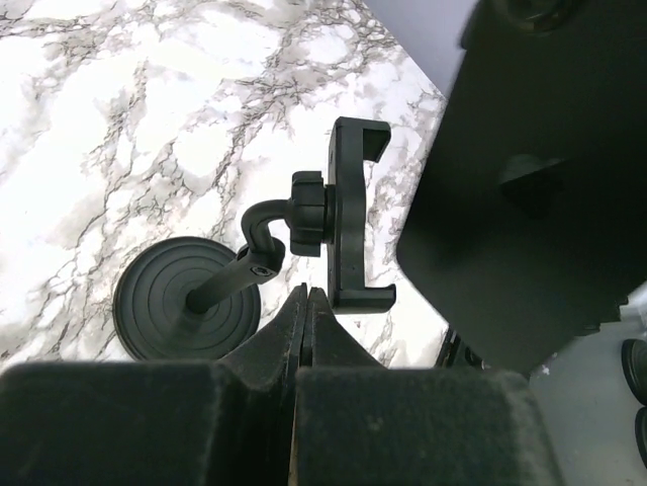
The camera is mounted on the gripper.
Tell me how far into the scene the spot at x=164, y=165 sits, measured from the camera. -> 34.1 cm
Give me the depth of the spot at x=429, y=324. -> 45.6 cm
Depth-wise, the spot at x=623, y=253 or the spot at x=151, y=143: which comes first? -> the spot at x=623, y=253
